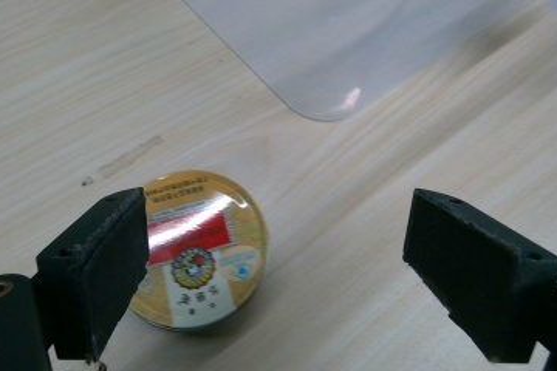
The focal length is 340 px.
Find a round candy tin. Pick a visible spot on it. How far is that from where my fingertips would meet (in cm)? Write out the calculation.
Where the fingertips would meet: at (276, 207), depth ≈ 11.4 cm
Round candy tin: at (208, 234), depth ≈ 14.6 cm
Ahead = object depth - fingertip depth = 14.6 - 11.4 = 3.2 cm
Right of the fingertips ≈ -2.7 cm
Down from the fingertips ≈ 1.4 cm
Total distance = √(ahead² + right² + down²) = √(3.2² + (-2.7)² + 1.4²) = 4.4 cm
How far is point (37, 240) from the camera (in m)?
0.169
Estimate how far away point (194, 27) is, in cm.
23.6
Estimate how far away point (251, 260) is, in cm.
14.1
